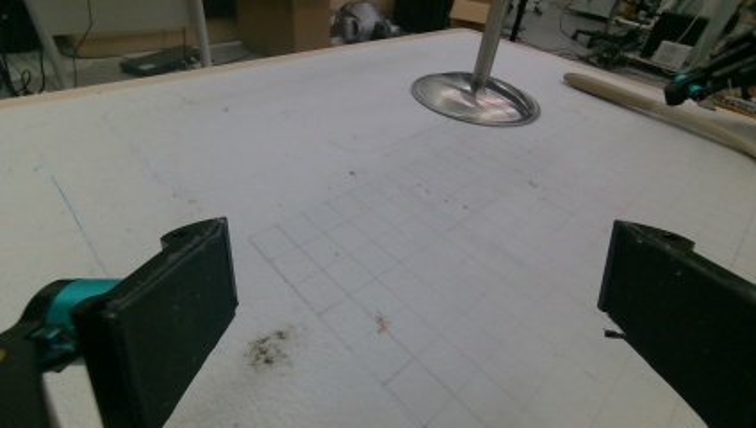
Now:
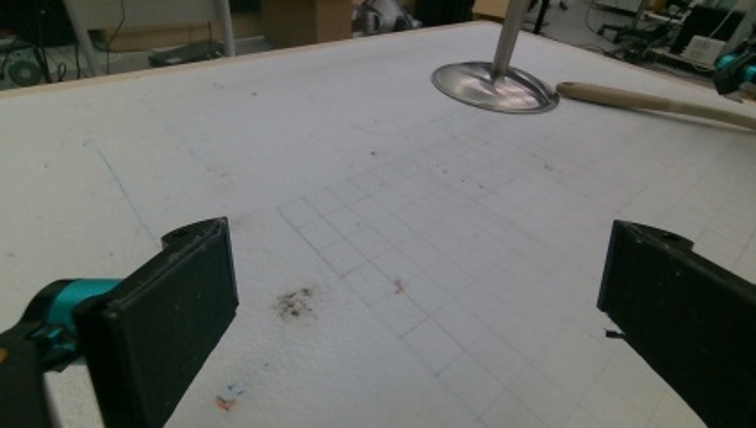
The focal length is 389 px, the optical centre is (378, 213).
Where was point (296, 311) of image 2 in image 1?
[270, 358]
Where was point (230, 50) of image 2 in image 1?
[206, 58]
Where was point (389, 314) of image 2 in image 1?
[371, 358]
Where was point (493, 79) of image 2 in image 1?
[473, 90]
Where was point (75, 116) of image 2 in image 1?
[26, 137]
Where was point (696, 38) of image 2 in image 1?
[664, 43]
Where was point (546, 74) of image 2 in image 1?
[525, 82]
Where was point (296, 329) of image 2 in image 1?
[270, 379]
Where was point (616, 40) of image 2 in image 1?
[589, 44]
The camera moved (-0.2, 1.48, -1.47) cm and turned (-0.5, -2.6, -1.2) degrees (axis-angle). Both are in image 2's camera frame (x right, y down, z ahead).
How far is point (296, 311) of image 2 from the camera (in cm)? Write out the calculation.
In image 1: (270, 358)
Lens distortion: small
Corrected for the turn = (270, 358) rotated by (0.5, 2.6, 1.2) degrees = (286, 350)
Disparity in y = 350 − 311 = 39 px
Pixels from centre = 350 − 213 = 137 px
Depth = (focal length × move down − pixels from centre × move ahead) ÷ disparity = (389 × 1.48 − 137 × (-1.47)) ÷ 39 = (575.72 − (-201.39)) ÷ 39 = 777.11 ÷ 39 = 19.9 cm
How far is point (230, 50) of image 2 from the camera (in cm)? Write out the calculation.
In image 1: (206, 58)
Lens distortion: small
Corrected for the turn = (206, 58) rotated by (0.5, 2.6, 1.2) degrees = (229, 54)
Disparity in y = 54 − 50 = 4 px, too small to triangulate
Depth ≈ 186.3 cm
